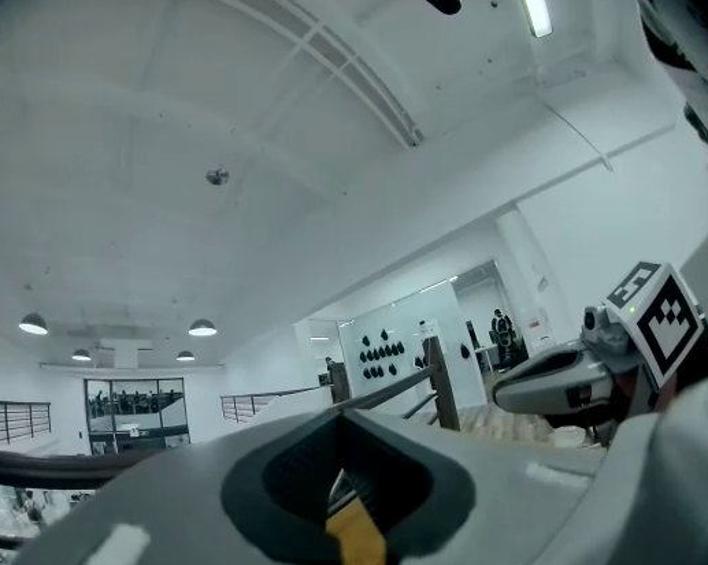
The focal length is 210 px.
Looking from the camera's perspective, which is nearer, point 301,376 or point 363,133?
point 363,133

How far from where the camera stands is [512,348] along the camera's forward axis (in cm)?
383.3

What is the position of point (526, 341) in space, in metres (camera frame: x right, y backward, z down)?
(2.595, -2.541, 0.802)

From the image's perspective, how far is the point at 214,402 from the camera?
15.461 feet

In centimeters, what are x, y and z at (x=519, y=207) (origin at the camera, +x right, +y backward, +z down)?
(155.4, -165.5, -74.2)

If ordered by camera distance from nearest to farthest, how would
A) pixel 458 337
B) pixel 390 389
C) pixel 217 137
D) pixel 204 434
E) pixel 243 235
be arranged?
1. pixel 390 389
2. pixel 217 137
3. pixel 243 235
4. pixel 458 337
5. pixel 204 434

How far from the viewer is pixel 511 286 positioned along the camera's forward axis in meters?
3.014

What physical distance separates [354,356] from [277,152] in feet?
14.247

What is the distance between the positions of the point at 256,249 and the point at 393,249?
243.6 centimetres

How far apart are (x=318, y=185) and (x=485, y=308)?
421.9 centimetres

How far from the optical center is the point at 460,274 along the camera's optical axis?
366.3cm

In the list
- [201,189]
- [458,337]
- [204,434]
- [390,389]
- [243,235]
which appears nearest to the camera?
[390,389]

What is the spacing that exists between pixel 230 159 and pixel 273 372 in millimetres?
3839

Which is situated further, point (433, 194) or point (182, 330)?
point (182, 330)

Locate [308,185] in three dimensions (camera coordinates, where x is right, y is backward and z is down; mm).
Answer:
(-608, -2743, -1364)

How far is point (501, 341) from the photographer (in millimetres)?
3964

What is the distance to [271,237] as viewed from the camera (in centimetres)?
338.5

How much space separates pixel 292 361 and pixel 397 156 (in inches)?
148.50

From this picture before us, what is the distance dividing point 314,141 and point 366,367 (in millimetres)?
4396

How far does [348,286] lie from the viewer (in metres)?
2.630

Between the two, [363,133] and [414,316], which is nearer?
[363,133]

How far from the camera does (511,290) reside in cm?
302.2

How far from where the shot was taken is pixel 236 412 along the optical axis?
4.405m
